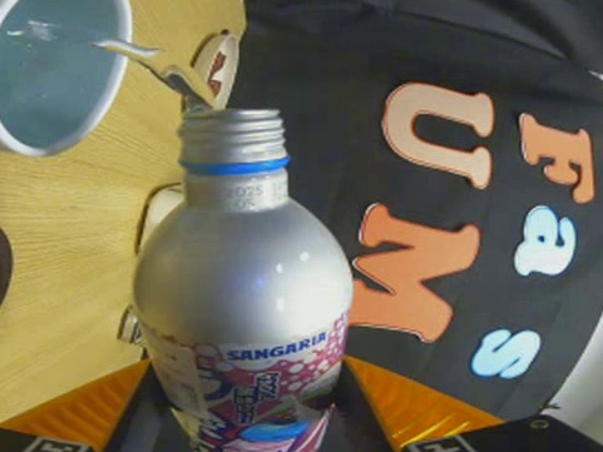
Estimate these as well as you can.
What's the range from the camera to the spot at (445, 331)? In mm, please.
The depth is 852 mm.

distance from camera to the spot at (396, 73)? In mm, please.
Its depth is about 953 mm.

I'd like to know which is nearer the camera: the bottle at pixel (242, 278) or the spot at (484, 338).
That's the bottle at pixel (242, 278).

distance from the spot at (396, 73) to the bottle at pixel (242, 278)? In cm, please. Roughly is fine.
approx 103 cm

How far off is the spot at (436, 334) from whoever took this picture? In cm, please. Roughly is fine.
The spot at (436, 334) sits about 85 cm away.

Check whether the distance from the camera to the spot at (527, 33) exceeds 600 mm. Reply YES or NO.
YES.

